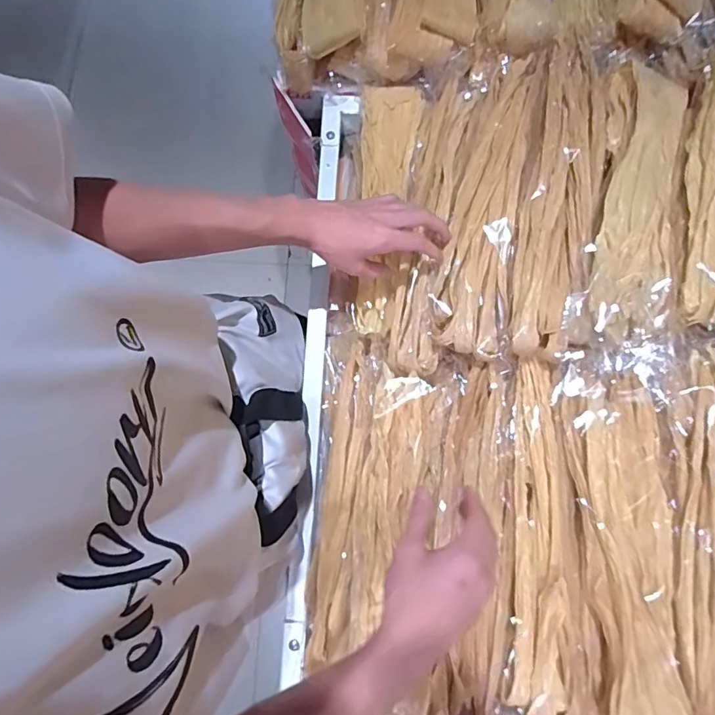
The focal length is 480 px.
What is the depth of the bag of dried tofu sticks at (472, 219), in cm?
60.3
